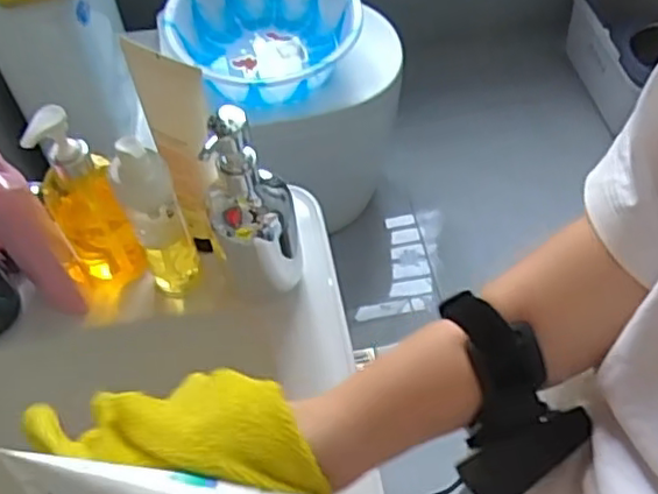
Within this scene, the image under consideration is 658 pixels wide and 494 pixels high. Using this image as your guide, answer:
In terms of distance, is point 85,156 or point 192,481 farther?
point 85,156

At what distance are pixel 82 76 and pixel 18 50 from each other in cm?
12.3

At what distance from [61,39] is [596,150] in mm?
1254

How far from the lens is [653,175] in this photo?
1.231 ft

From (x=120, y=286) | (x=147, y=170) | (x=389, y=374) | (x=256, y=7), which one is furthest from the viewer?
(x=256, y=7)

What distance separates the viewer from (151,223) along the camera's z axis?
1.949 feet

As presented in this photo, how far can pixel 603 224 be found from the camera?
14.48 inches

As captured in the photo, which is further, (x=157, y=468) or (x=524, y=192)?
(x=524, y=192)

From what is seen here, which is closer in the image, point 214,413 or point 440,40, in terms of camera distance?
point 214,413

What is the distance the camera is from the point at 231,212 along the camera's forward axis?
22.16 inches

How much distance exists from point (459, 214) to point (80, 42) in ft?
3.117

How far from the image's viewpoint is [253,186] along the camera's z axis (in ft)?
1.826

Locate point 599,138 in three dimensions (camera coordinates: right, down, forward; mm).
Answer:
(650, -262, 1745)

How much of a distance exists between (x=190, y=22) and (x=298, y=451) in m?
1.066

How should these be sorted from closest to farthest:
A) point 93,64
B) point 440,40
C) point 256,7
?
point 93,64
point 256,7
point 440,40

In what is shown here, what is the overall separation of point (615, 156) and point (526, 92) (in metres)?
1.416

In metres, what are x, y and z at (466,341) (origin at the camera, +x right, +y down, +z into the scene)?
(0.068, 0.047, 0.358)

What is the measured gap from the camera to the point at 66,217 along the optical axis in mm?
645

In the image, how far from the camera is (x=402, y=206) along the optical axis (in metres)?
1.720

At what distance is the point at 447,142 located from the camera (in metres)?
1.702

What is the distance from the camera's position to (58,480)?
30.2 centimetres

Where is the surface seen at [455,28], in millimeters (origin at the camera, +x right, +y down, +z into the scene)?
(310, -534, 1772)

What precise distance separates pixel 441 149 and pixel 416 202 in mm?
138
